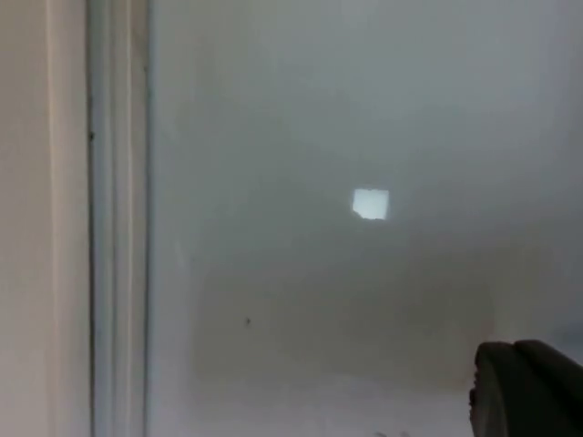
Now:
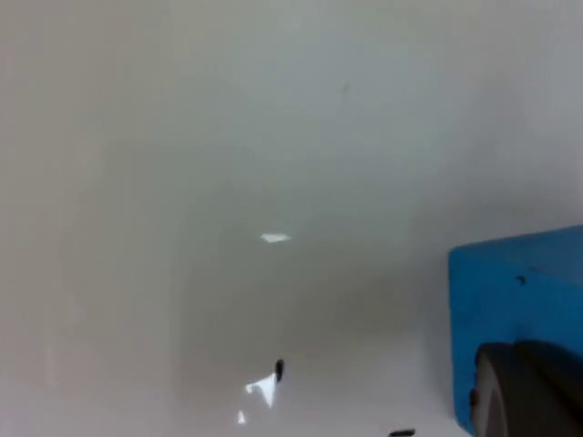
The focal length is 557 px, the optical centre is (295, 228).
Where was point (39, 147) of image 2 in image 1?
[400, 64]
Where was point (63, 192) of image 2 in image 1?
[416, 109]
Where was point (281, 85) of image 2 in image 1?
out of view
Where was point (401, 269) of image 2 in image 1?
out of view
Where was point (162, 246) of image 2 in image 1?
[496, 164]
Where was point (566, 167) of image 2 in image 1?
out of view
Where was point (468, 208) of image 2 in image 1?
out of view
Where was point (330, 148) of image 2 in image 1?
out of view
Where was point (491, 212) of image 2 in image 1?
out of view
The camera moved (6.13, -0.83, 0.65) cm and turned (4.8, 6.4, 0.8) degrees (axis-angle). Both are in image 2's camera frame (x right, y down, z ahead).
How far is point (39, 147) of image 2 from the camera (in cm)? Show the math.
Same point in image 1: (400, 64)
Lens distortion: small
With the camera's turn undone = (400, 64) rotated by (-4.8, -6.4, -0.8) degrees = (333, 115)
Parallax in x = 333 - 39 = 294 px
Pixels from centre = 333 - 295 = 38 px
Depth = (focal length * move right - pixels from centre * move ahead) / parallax = (557 * 6.13 - 38 * 0.65) / 294 = (3414.41 - 24.7) / 294 = 3389.71 / 294 = 11.5 cm
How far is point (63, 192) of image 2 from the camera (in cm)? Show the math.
Same point in image 1: (416, 109)
Lens distortion: small
With the camera's turn undone = (416, 109) rotated by (-4.8, -6.4, -0.8) degrees = (350, 158)
Parallax in x = 350 - 63 = 287 px
Pixels from centre = 350 - 295 = 55 px
Depth = (focal length * move right - pixels from centre * move ahead) / parallax = (557 * 6.13 - 55 * 0.65) / 287 = (3414.41 - 35.75) / 287 = 3378.66 / 287 = 11.8 cm
